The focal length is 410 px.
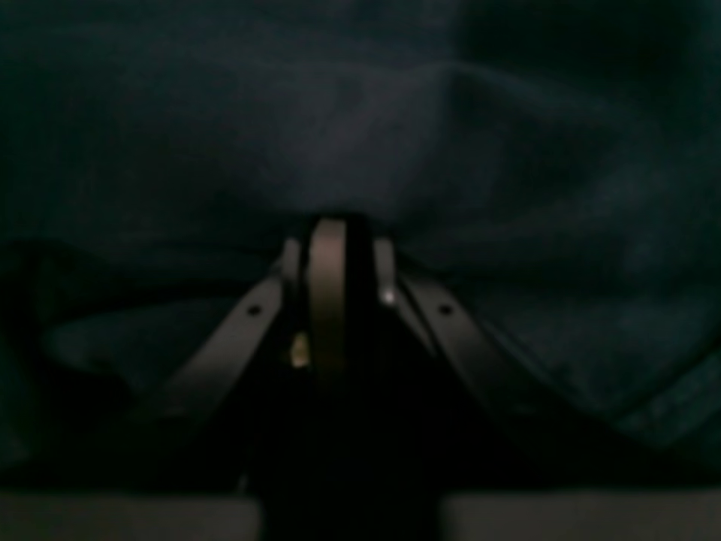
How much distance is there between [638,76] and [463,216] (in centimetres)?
5.4

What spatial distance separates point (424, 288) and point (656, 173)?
6.8 cm

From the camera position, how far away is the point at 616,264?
11.1cm

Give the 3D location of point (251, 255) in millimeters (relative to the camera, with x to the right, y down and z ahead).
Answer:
(-32, -4, 122)

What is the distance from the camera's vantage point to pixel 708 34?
97 mm

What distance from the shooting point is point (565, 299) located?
11.5 cm

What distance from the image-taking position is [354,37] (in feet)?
0.358

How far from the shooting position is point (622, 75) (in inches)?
4.05

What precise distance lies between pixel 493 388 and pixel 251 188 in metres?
0.083

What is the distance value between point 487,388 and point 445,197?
6.1 cm

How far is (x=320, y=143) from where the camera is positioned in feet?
0.362

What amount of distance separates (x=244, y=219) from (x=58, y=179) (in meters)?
0.063

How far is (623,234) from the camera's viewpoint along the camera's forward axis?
108 millimetres

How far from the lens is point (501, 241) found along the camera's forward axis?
0.112 m

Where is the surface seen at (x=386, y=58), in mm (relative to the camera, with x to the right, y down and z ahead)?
(7, -56, 108)

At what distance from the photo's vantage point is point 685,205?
10.6cm

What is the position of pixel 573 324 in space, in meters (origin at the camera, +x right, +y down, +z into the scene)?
(0.060, 0.015, 0.117)

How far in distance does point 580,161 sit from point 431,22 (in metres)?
0.052
